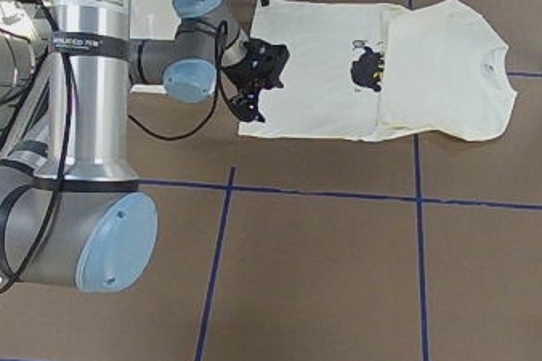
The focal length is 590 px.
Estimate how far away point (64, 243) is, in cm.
63.8
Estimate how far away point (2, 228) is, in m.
0.655
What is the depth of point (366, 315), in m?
1.088
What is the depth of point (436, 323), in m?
1.080
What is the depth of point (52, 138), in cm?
65.8
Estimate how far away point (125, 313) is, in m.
1.087
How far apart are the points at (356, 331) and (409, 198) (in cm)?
32.4
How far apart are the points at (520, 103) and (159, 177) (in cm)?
85.0
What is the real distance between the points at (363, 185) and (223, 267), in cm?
34.3
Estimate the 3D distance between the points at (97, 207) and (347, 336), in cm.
56.5
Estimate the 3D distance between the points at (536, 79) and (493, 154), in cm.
28.3
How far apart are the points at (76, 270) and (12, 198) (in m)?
0.119
